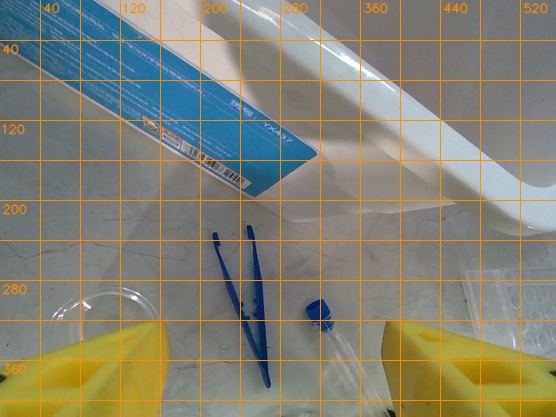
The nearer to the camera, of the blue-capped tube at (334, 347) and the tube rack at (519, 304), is the blue-capped tube.
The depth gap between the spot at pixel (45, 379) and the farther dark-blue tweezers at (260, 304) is 167 mm.
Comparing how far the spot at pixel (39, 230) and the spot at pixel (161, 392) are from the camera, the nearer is the spot at pixel (161, 392).
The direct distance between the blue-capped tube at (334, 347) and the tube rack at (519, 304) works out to 196 mm.
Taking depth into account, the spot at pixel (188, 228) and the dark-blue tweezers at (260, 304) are 70 mm apart.
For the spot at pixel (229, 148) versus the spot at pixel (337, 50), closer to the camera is the spot at pixel (337, 50).
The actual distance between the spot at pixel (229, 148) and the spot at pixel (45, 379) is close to 128 mm.
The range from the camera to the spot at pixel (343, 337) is 254 mm.
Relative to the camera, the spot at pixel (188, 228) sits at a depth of 229 mm.
